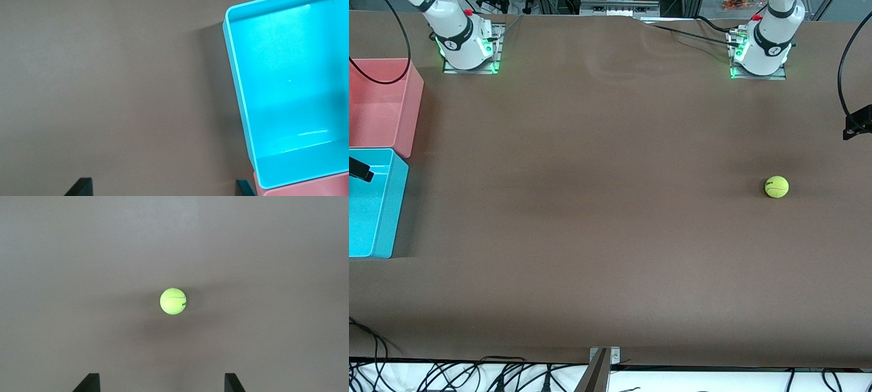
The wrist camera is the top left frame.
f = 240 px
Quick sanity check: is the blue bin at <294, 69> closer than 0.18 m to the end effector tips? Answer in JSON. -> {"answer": false}
